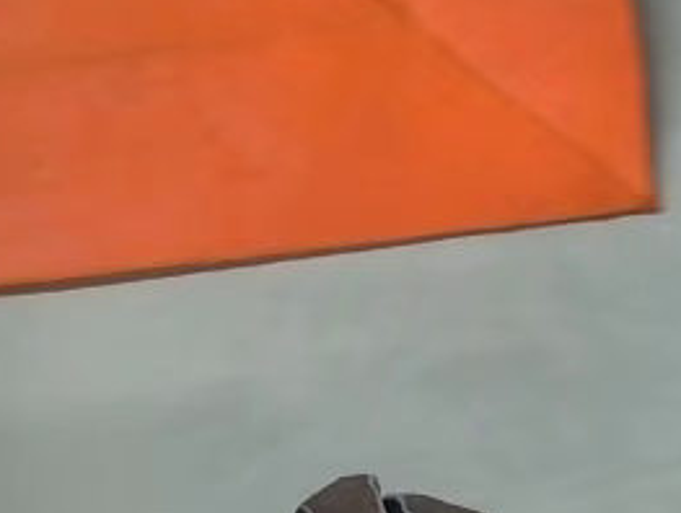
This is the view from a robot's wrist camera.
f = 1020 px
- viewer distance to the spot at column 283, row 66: 7.4 inches
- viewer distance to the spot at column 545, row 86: 7.1 inches
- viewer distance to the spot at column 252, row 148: 7.0 inches
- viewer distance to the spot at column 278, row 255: 6.6 inches
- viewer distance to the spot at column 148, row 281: 6.5 inches
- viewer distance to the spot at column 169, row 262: 6.6 inches
